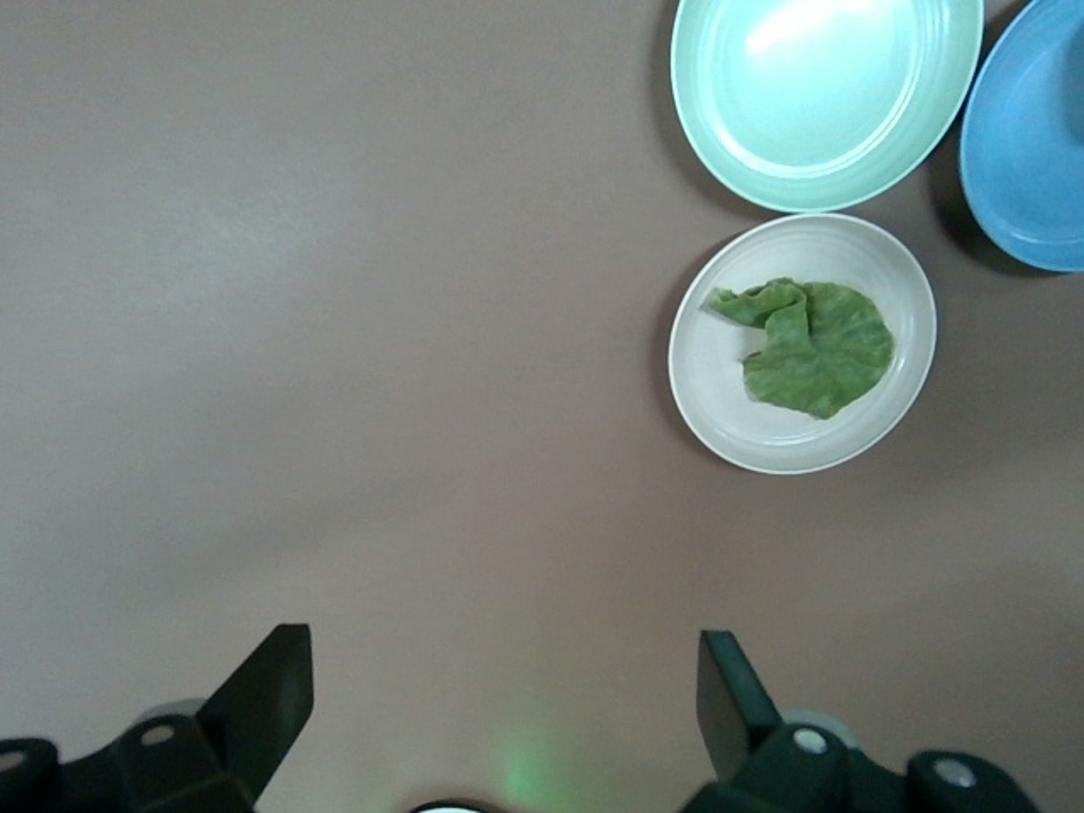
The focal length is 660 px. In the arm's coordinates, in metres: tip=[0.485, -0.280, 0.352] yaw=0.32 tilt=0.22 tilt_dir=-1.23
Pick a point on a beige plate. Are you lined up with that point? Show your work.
Beige plate: pixel (718, 398)
Spot straight below the gripper: (530, 352)
Offset right in the image: about 0.146 m
Offset up in the image: about -0.040 m
Image right, in the arm's axes = (cos(yaw), sin(yaw)) = (cos(0.32), sin(0.32)) = (0.949, 0.315)
Image up, in the arm's axes = (-sin(yaw), cos(yaw)) = (-0.315, 0.949)
Move = offset right * image right + offset up * image up = 0.146 * (0.949, 0.315) + (-0.040) * (-0.315, 0.949) = (0.151, 0.008) m
Target = tip + move = (0.485, -0.280) + (0.151, 0.008) = (0.636, -0.272) m
Distance to move = sqrt(0.151^2 + 0.008^2) = 0.151 m
Lined up (within 0.02 m)? 0.151 >= 0.02, so no
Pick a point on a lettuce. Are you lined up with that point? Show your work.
Lettuce: pixel (805, 346)
Spot straight below the gripper: (530, 352)
Offset right in the image: about 0.205 m
Offset up in the image: about 0.004 m
Image right, in the arm's axes = (cos(yaw), sin(yaw)) = (cos(0.32), sin(0.32)) = (0.949, 0.315)
Image up, in the arm's axes = (-sin(yaw), cos(yaw)) = (-0.315, 0.949)
Move = offset right * image right + offset up * image up = 0.205 * (0.949, 0.315) + 0.004 * (-0.315, 0.949) = (0.193, 0.068) m
Target = tip + move = (0.485, -0.280) + (0.193, 0.068) = (0.678, -0.212) m
Distance to move = sqrt(0.193^2 + 0.068^2) = 0.205 m
Lined up (within 0.02 m)? 0.205 >= 0.02, so no
